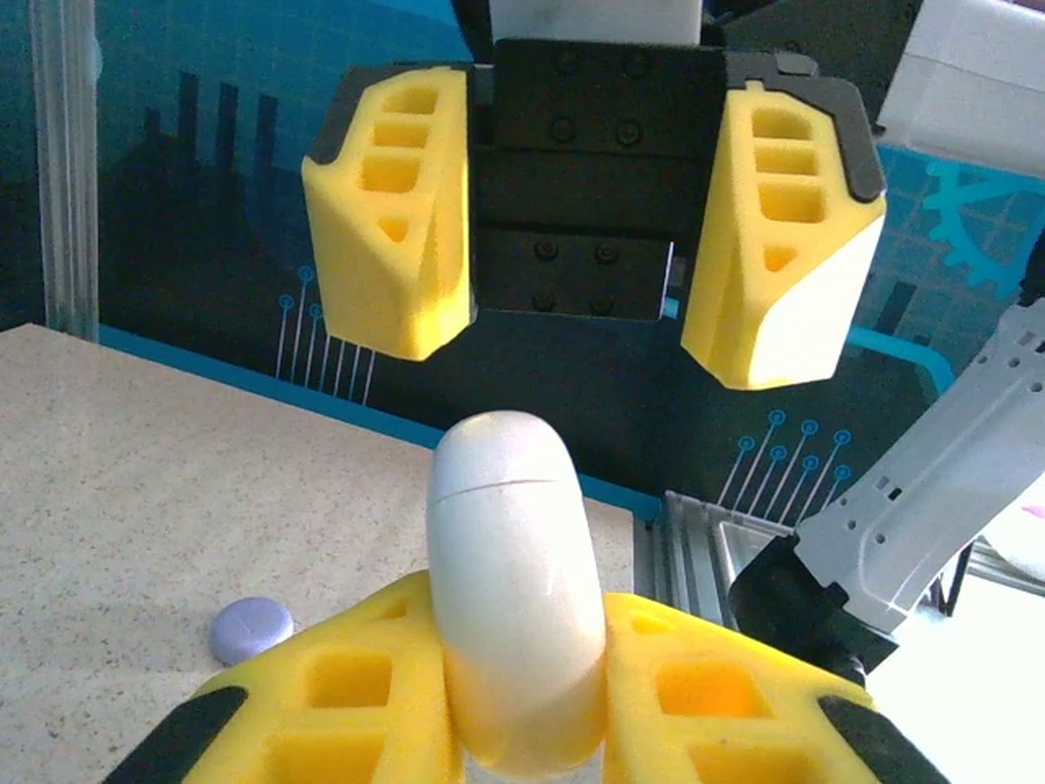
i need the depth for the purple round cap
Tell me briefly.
Along the camera's viewing axis, the purple round cap is 399 millimeters out.
